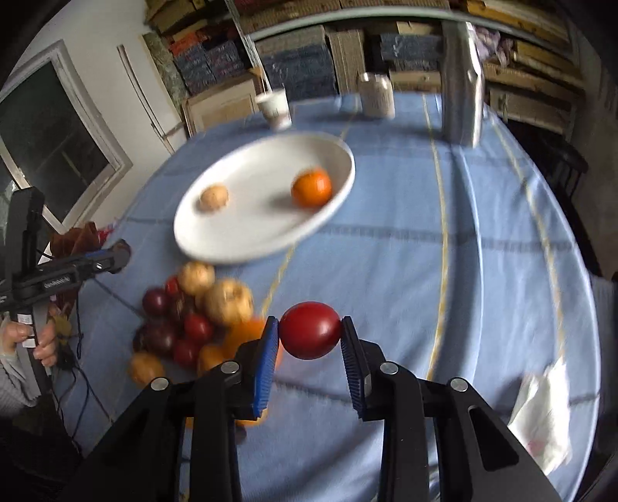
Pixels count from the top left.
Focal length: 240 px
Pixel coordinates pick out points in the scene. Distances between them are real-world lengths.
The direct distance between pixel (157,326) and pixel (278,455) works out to 16.7 cm.
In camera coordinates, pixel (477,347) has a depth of 13.9 cm.
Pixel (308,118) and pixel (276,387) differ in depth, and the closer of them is pixel (276,387).
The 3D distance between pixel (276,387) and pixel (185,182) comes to 45.6 cm.
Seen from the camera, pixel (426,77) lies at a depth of 81.4 cm.
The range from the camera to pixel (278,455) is 14.0 cm.
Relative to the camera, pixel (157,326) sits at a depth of 19.9 cm.
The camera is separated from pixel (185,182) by 44.4 cm.
